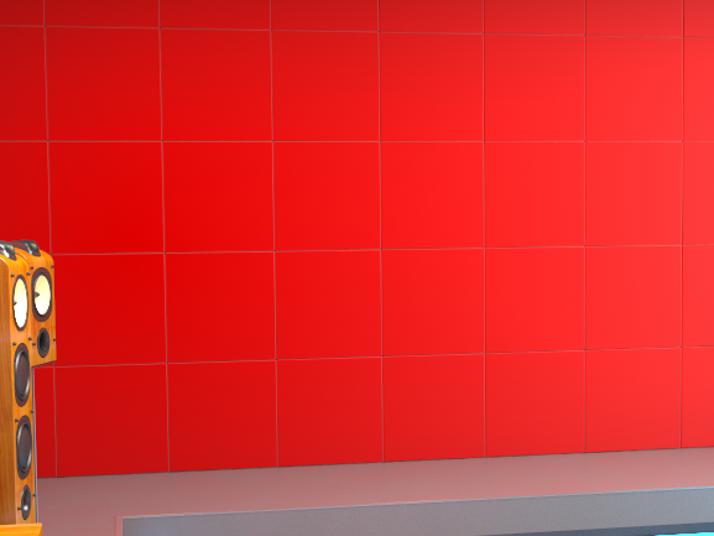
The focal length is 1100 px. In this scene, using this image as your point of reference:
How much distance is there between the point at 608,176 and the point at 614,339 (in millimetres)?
787

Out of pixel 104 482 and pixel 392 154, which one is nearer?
pixel 104 482

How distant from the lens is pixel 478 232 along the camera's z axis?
522 centimetres

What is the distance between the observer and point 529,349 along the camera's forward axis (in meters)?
5.28

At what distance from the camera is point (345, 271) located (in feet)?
16.7

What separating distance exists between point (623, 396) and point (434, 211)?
51.4 inches

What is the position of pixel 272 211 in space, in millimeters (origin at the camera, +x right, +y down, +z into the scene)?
(-385, -259, 5014)

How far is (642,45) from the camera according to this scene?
5365 millimetres

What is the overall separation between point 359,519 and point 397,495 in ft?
0.75

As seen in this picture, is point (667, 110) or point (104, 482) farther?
point (667, 110)

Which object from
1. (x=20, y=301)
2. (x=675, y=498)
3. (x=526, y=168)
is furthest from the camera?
(x=526, y=168)

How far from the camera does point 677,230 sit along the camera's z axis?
5.42 metres

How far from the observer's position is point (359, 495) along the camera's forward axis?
4.46 metres

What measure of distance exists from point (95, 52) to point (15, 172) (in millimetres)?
638

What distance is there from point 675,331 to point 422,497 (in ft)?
5.71

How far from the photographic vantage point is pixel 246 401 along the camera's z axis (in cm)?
500

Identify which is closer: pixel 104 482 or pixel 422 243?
pixel 104 482

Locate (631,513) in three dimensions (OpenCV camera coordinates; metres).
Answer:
(1.13, 1.01, 4.54)

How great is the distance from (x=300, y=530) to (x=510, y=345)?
1.53 meters

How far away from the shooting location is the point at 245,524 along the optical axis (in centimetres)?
421

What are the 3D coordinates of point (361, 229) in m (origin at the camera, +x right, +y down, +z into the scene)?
(0.02, -0.18, 5.10)

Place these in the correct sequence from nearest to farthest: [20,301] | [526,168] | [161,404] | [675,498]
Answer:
[20,301] → [675,498] → [161,404] → [526,168]

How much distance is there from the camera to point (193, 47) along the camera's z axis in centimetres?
492
